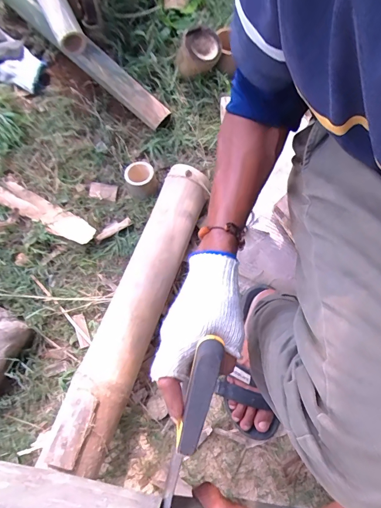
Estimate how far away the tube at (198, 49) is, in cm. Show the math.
Endpoints: (197, 26), (197, 75)
True size ≈ 10.8 cm
Size in pixels = 75 - 26 = 49 px
Focal length ≈ 340 px
Depth = focal length * true size / size in pixels = 340 * 10.8 / 49 = 74.9 cm
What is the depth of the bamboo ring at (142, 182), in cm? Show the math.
Endpoints: (134, 161), (147, 197)
True size ≈ 8.0 cm
Size in pixels = sqrt((147 - 134)^2 + (197 - 161)^2) = 38 px
Depth = focal length * true size / size in pixels = 340 * 8.0 / 38 = 71.6 cm
